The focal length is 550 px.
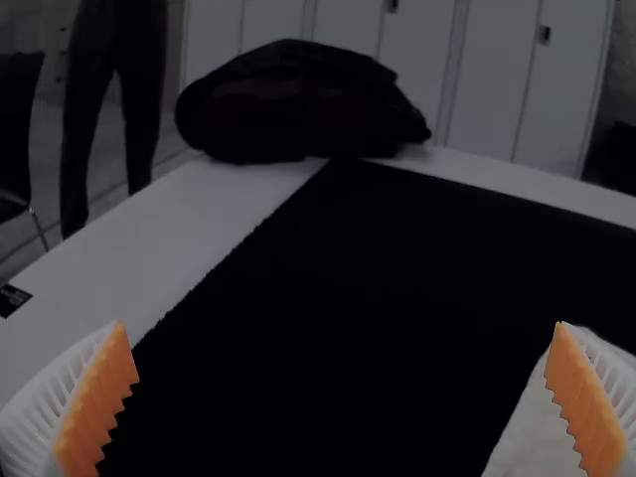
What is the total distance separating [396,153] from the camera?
100.6cm

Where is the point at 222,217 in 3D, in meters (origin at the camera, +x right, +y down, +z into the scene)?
(-0.159, -0.040, 0.680)

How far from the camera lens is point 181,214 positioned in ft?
2.220

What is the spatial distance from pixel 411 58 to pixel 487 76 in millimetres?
508

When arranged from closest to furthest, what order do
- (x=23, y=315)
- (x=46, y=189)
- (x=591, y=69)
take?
(x=23, y=315), (x=46, y=189), (x=591, y=69)

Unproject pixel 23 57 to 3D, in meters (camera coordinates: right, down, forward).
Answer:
(-0.915, -0.540, 1.185)

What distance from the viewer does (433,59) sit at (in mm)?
3336

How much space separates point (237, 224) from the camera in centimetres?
67.0

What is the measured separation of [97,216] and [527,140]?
2648 millimetres

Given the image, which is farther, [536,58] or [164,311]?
[536,58]

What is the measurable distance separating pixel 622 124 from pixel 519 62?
92.4 centimetres

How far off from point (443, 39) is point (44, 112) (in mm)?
3282

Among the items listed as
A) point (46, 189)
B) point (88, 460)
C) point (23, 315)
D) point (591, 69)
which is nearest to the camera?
point (88, 460)

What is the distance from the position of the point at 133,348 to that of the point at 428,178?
589mm

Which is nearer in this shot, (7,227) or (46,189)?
(7,227)

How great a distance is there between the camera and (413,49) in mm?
3341

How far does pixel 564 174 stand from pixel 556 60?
0.784 meters

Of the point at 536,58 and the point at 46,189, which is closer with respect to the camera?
the point at 46,189

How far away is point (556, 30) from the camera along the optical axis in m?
3.024

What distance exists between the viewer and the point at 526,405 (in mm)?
401

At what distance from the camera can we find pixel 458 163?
102.9cm

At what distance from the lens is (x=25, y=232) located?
213.4 centimetres

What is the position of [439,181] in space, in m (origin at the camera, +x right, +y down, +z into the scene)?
(0.148, -0.108, 0.868)
